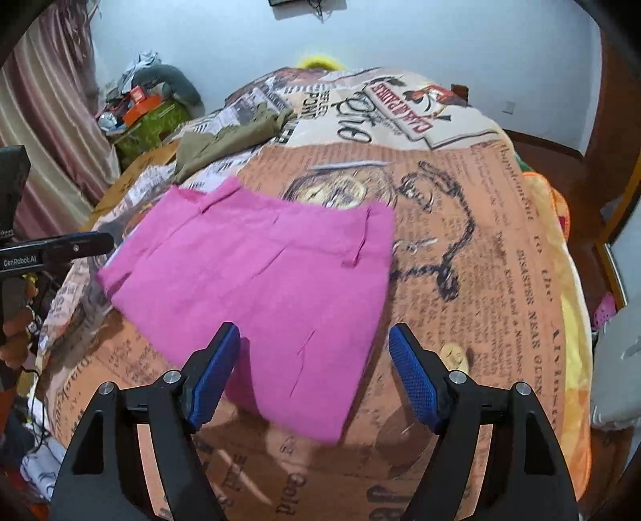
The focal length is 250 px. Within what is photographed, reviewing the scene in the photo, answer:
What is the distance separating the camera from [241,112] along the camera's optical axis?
621 mm

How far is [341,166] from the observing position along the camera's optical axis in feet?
1.054

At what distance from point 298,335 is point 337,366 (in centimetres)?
2.6

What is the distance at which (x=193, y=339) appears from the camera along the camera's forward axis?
131 millimetres

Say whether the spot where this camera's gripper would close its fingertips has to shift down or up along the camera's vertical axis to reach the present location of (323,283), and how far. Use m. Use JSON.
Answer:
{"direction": "up", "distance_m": 0.027}

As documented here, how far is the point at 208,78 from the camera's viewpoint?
1.227m

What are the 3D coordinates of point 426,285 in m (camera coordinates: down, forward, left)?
(0.015, 0.173, -0.086)

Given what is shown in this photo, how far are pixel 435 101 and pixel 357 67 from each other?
3.723 feet

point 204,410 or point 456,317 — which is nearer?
point 204,410

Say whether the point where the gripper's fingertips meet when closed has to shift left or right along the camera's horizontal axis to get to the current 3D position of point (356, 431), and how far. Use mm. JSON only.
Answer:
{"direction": "right", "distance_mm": 22}

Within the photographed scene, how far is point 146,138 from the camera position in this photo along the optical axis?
118.0 cm

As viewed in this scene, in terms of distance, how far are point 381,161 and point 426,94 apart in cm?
26.2

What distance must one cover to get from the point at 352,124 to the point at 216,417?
43.5cm

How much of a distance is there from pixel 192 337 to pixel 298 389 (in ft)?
0.238

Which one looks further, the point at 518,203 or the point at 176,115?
the point at 176,115

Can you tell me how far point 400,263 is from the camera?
18.8 cm

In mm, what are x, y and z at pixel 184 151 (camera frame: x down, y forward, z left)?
(-281, 504, 317)

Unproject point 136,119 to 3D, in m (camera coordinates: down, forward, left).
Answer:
(-0.922, 1.051, 1.109)

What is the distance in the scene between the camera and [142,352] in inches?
5.32

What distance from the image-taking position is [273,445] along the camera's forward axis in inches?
3.86

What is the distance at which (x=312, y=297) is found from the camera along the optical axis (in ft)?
0.444

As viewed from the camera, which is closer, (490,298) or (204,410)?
(204,410)

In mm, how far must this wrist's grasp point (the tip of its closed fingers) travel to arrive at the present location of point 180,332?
85

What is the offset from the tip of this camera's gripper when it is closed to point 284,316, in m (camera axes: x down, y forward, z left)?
(-0.009, 0.002, 0.017)

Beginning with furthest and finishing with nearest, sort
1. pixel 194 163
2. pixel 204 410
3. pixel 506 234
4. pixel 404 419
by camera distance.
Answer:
pixel 194 163 → pixel 506 234 → pixel 404 419 → pixel 204 410

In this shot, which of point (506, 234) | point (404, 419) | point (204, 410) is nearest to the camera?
point (204, 410)

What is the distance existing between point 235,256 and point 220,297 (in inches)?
1.39
